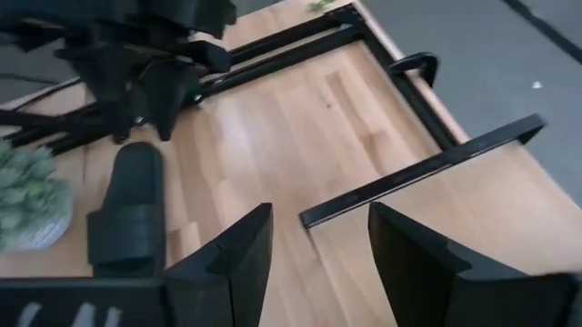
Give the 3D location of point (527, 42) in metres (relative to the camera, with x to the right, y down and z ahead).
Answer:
(1.206, -0.635, 1.530)

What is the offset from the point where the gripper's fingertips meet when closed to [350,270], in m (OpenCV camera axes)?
(0.031, 0.063, 0.118)

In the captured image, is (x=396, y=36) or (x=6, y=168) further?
(x=396, y=36)

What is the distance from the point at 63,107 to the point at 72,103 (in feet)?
0.06

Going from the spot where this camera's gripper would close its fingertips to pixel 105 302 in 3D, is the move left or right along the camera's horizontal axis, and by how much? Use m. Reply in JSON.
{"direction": "left", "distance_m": 0.034}

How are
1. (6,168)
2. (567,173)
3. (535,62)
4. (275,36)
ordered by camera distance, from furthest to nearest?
(535,62) > (567,173) > (275,36) > (6,168)

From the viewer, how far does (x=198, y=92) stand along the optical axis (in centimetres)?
51.1

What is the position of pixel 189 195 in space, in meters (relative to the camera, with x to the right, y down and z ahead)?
(-0.161, 0.048, 0.446)

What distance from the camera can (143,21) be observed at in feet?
0.77

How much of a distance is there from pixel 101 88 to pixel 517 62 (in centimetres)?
183.9

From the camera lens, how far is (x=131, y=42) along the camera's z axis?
23.7cm

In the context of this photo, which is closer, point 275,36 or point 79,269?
point 79,269

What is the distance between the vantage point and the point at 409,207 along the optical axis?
0.794 feet

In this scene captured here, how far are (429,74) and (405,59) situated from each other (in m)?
0.05

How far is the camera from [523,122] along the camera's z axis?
244 mm

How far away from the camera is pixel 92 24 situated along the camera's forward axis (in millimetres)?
213

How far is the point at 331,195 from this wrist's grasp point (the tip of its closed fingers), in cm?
30.7

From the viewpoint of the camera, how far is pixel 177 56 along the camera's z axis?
28.2 centimetres

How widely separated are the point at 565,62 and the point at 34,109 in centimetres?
207.2

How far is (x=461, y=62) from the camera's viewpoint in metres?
1.53

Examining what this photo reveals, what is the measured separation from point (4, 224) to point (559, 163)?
66.78 inches

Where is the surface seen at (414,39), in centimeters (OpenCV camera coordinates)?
(65.7, -69.6, 164.7)

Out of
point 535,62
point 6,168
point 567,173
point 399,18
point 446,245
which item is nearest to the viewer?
point 446,245

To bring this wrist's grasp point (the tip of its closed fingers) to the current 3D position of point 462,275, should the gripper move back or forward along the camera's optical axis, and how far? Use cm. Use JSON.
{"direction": "back", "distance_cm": 5.1}

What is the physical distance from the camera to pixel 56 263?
1.400 ft

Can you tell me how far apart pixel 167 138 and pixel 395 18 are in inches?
71.58

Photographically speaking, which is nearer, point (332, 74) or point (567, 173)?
point (332, 74)
